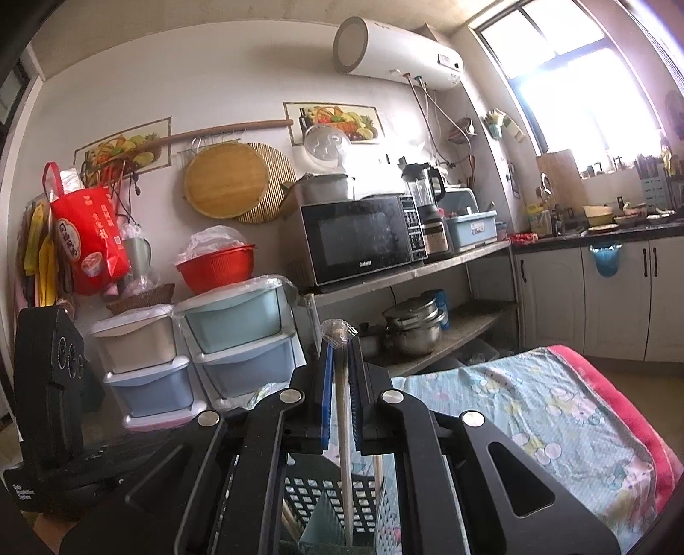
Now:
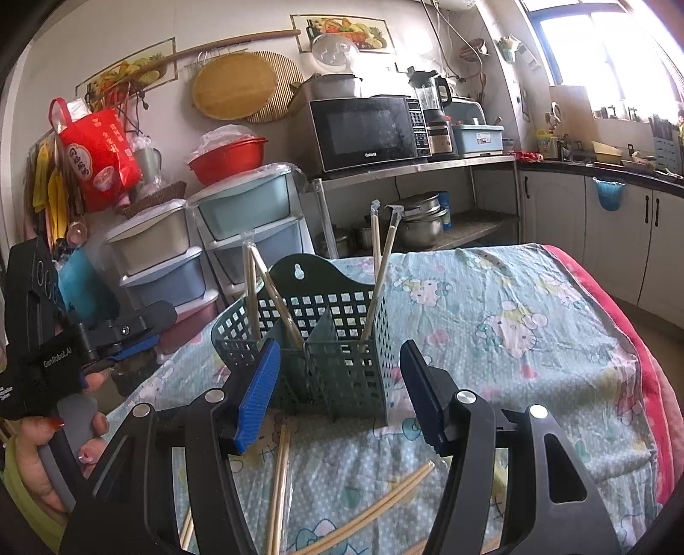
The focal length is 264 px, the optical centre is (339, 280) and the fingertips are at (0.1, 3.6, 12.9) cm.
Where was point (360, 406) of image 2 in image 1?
out of view
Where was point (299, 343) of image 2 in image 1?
[294, 532]
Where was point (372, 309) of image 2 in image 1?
[376, 500]
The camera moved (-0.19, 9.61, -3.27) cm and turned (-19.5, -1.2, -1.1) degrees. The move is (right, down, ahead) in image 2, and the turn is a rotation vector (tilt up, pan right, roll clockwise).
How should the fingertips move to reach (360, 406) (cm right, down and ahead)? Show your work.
Match in image 1: out of view, so can't triangulate
Depth by eye ≈ 23.9 cm
Right of the camera ≈ 2.0 cm
Down from the camera ≈ 12.4 cm
From the fingertips = (right, down, depth) - fingertips = (2.0, 12.4, 23.9) - (0.1, 3.6, 12.9) = (1.9, 8.8, 11.0) cm
Between the fingers? no
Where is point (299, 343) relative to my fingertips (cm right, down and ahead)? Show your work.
Match in image 1: (294, 532)
Lens distortion: too large to triangulate
Depth by eye ≈ 27.4 cm
Right of the camera ≈ -4.3 cm
Down from the camera ≈ 6.7 cm
From the fingertips = (right, down, depth) - fingertips = (-4.3, 6.7, 27.4) - (0.1, 3.6, 12.9) = (-4.4, 3.1, 14.5) cm
Between the fingers? no
